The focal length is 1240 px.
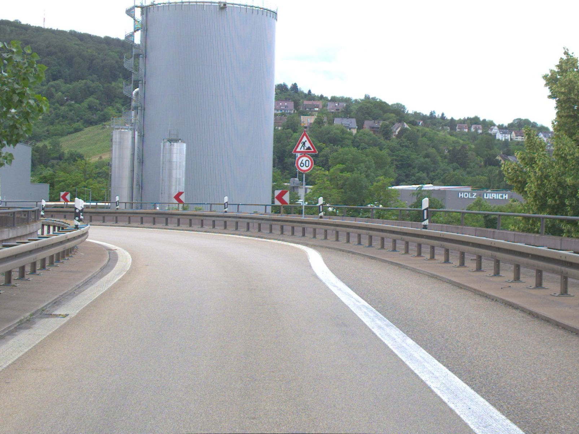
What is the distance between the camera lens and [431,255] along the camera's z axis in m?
27.6

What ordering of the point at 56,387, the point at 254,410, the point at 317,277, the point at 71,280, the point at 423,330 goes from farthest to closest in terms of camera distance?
the point at 317,277, the point at 71,280, the point at 423,330, the point at 56,387, the point at 254,410

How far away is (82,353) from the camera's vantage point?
38.0 feet

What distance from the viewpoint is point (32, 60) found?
14508mm

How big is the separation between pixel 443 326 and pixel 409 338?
51.3 inches

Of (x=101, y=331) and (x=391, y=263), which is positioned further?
(x=391, y=263)

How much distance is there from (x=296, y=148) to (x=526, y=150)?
961 centimetres

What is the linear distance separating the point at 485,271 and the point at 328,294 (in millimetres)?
4955

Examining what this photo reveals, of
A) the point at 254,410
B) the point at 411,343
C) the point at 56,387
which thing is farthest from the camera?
the point at 411,343

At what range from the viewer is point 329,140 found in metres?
40.9

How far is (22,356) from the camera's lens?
11347 millimetres

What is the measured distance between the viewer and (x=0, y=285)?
1676 cm

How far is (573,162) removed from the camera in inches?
1220

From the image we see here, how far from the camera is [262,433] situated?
26.0 feet

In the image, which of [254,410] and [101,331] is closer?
[254,410]

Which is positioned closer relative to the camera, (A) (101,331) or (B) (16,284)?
(A) (101,331)

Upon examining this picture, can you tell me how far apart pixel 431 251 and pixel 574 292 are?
1067 centimetres

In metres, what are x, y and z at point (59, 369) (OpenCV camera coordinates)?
(-1.95, 1.29, 10.49)

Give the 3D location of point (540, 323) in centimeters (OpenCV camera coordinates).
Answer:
(294, 124, 1457)

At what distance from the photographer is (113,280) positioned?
21524 millimetres

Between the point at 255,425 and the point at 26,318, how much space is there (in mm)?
6657

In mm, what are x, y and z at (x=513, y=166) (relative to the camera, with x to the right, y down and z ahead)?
(5986, -1330, 33258)

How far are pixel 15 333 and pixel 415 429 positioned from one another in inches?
235
